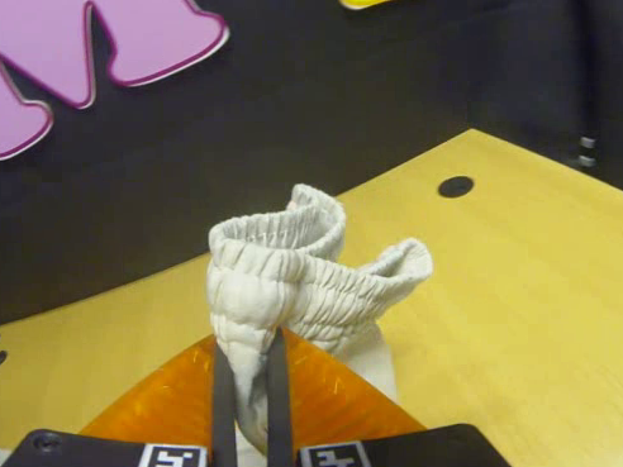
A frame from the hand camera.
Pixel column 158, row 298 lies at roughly 25.7 in from the camera.
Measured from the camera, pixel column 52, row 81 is 15.4 in away.
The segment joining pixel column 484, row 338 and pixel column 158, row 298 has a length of 20.1 in.
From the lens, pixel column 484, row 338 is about 14.5 in away.
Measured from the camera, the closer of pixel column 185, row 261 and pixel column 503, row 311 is pixel column 503, row 311.
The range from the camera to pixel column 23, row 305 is 25.0 in.
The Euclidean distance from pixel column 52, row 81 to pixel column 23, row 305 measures 20.1 in.
